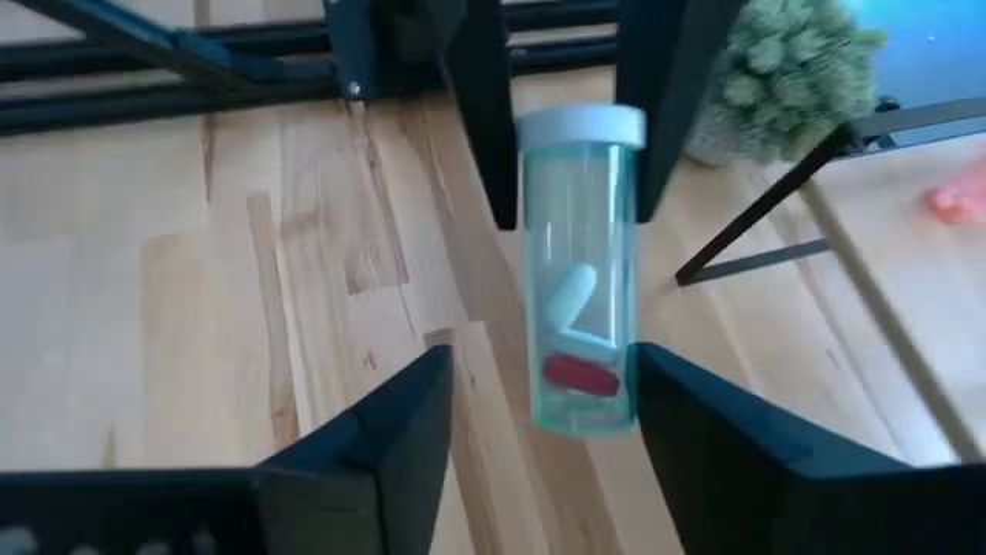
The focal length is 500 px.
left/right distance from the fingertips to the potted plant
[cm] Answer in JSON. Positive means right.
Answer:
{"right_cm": 18.8}
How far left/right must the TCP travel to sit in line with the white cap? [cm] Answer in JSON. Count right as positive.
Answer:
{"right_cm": 1.1}
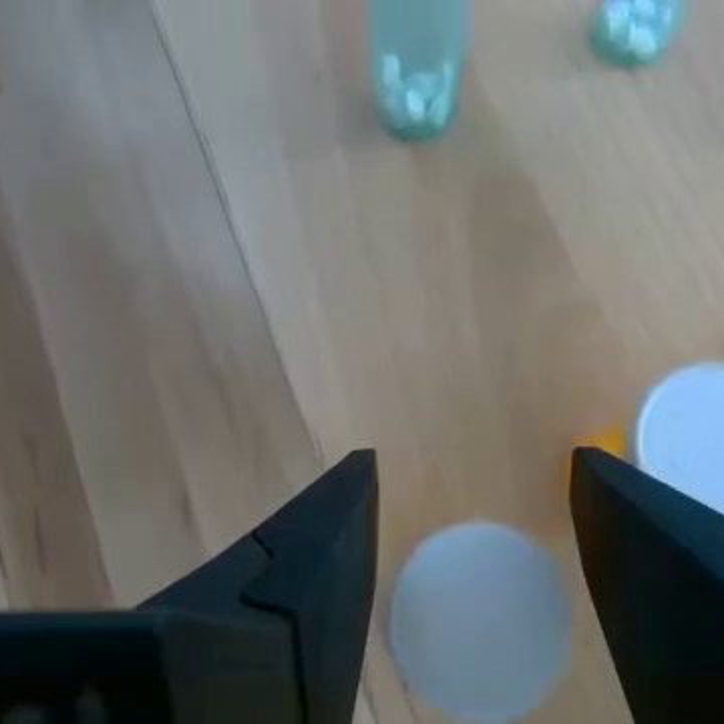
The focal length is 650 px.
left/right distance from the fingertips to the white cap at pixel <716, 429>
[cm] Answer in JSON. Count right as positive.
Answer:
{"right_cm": 3.5}
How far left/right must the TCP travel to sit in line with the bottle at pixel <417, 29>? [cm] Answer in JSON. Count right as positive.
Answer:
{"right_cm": -1.2}
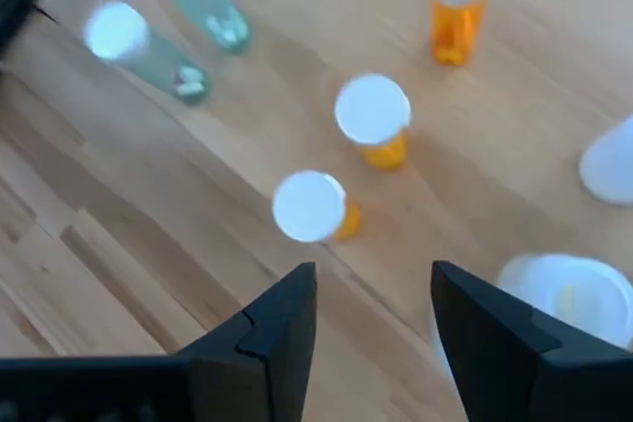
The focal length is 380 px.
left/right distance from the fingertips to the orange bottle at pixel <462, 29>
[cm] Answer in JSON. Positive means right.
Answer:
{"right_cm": 4.2}
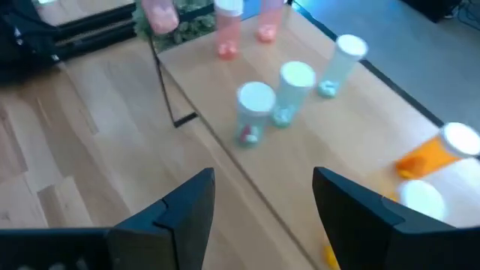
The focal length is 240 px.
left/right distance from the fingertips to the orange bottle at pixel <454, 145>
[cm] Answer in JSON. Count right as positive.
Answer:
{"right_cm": 13.5}
